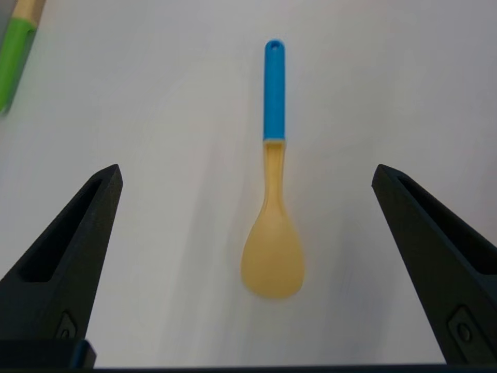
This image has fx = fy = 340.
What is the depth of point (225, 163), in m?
0.240
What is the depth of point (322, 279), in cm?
22.2
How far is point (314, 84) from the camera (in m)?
0.236
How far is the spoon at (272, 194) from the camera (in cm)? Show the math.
Real size ≈ 17.8 cm
Edge pixels: (272, 40), (272, 298)
Size in the image = 298 − 40 = 258 px
Depth = focal length × real size ÷ size in the image = 340 × 17.8 ÷ 258 = 23.5 cm
